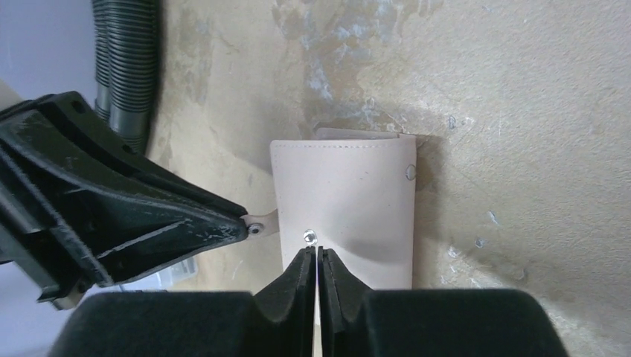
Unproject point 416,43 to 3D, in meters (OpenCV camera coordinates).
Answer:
(0.044, -0.065, 0.149)

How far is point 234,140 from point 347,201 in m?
0.16

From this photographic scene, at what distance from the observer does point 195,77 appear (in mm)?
313

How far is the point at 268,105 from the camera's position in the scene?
0.773 ft

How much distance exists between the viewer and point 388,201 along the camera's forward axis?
148 millimetres

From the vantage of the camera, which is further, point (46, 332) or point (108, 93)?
point (46, 332)

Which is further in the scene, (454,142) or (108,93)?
(108,93)

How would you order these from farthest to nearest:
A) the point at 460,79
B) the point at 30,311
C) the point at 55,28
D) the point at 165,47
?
the point at 30,311 → the point at 55,28 → the point at 165,47 → the point at 460,79

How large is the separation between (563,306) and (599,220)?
3.7 centimetres

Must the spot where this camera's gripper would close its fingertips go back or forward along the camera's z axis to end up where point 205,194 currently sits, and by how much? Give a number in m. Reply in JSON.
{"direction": "forward", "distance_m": 0.044}

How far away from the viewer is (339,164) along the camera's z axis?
0.15 metres

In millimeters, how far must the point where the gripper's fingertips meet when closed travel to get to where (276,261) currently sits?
123

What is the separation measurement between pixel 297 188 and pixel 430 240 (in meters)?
0.07

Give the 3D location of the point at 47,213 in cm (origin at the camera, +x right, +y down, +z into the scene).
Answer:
(-13.2, 1.5, 15.4)

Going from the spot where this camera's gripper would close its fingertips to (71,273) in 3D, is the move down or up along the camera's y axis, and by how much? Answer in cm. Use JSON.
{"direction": "down", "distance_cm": 2.3}

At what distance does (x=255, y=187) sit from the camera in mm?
265

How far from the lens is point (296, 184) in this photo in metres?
0.17

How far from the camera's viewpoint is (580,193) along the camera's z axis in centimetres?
11.4

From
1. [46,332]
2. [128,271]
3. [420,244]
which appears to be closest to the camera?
[420,244]

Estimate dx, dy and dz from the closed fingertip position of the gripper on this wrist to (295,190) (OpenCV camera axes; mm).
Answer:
(-12, -22, 27)

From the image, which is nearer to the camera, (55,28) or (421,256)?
(421,256)

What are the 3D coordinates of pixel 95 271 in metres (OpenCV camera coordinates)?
(-0.125, 0.049, 0.176)

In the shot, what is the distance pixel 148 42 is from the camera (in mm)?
347

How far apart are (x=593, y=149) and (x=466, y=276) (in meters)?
0.07

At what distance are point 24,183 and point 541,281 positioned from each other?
0.744ft

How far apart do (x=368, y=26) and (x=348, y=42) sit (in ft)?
0.05

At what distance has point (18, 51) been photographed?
50.0 centimetres
